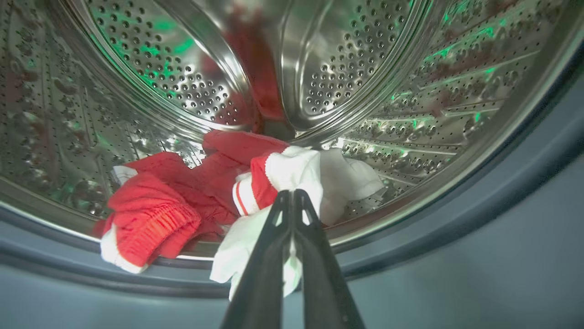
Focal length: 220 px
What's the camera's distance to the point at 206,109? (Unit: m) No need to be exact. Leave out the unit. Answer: 0.40
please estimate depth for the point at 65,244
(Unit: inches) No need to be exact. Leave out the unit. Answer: 6
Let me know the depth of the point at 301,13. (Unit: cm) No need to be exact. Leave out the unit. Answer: 30
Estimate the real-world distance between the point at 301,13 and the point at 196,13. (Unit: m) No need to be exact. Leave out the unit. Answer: 0.15
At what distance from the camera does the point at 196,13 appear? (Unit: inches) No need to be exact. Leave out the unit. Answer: 12
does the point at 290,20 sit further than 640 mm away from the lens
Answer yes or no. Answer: no
